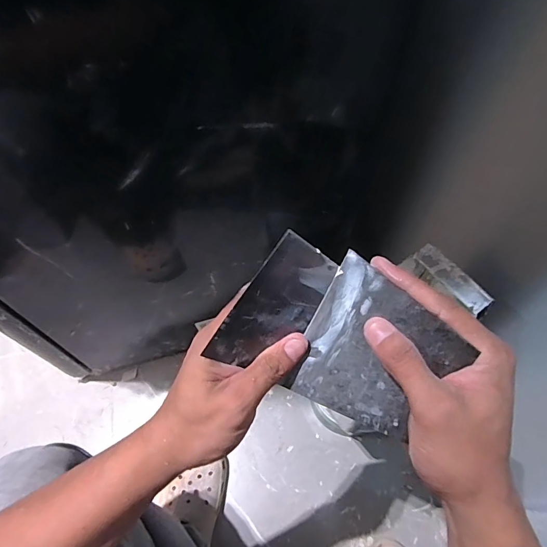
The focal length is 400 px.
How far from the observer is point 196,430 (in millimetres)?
257

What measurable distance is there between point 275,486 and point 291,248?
27.18 inches

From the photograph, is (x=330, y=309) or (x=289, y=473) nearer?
(x=330, y=309)

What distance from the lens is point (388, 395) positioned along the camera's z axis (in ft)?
0.87

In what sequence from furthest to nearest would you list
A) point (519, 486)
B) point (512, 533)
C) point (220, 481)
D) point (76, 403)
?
1. point (76, 403)
2. point (220, 481)
3. point (519, 486)
4. point (512, 533)

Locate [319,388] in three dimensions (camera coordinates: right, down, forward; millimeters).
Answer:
(32, 82, 281)

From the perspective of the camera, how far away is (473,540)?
0.774ft

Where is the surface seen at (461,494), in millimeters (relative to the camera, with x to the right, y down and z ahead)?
(107, 125, 225)

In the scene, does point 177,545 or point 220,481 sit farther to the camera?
point 220,481

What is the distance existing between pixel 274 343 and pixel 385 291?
8.4 cm

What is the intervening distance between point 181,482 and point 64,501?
527mm

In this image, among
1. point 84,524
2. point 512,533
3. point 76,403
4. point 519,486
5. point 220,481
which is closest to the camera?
point 512,533

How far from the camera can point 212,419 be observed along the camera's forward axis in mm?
254

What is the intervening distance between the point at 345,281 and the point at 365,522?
26.59 inches

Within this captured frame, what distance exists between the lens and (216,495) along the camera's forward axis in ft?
2.41

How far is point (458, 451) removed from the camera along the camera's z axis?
219 mm

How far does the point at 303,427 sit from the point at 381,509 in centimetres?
20.2

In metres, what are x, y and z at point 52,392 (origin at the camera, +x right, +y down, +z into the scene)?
(-0.475, 0.257, 0.854)

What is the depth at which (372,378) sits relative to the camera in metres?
0.27

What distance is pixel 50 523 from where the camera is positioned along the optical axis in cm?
26.0

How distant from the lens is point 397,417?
0.862 feet

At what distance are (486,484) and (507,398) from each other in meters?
0.05
